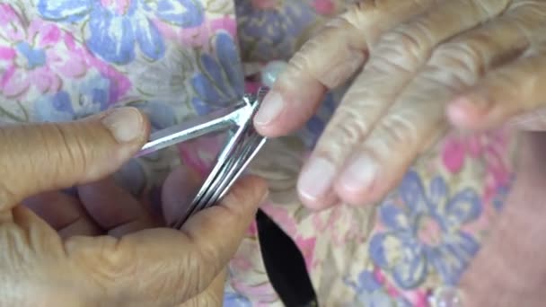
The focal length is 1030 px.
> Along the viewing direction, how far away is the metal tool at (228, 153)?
345 mm
